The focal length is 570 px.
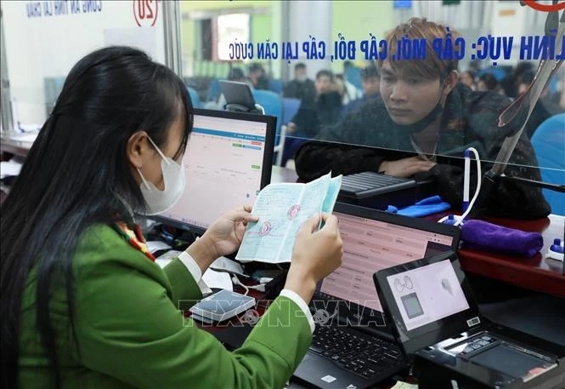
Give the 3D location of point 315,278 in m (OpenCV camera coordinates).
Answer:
(0.05, 0.14, 0.94)

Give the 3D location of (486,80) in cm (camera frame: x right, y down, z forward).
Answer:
(56, -32, 159)

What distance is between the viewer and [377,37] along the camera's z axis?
1.65 m

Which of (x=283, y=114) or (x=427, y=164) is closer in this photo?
(x=427, y=164)

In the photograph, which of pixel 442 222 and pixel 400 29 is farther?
pixel 400 29

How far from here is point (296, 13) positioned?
2.42 meters

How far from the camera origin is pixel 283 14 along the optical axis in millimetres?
2471

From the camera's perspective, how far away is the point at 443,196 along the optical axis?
1.38 metres

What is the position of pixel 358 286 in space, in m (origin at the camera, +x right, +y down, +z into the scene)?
(0.15, 0.19, 1.16)

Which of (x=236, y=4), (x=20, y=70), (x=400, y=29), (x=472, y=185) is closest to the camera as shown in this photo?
(x=472, y=185)

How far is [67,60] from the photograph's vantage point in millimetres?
2748

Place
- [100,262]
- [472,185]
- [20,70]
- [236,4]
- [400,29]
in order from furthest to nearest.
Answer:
[20,70] → [236,4] → [400,29] → [472,185] → [100,262]

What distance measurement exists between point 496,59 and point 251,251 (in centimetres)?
79

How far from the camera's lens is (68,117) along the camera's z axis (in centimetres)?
80

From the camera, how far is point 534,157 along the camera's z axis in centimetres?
135

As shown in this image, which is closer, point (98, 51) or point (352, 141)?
point (98, 51)

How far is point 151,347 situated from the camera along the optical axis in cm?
73

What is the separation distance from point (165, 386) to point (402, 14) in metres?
1.63

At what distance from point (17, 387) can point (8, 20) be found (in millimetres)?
2716

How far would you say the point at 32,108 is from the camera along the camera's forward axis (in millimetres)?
3057

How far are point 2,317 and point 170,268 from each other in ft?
1.34

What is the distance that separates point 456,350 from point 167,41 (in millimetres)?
1694

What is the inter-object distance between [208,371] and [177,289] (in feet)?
1.21
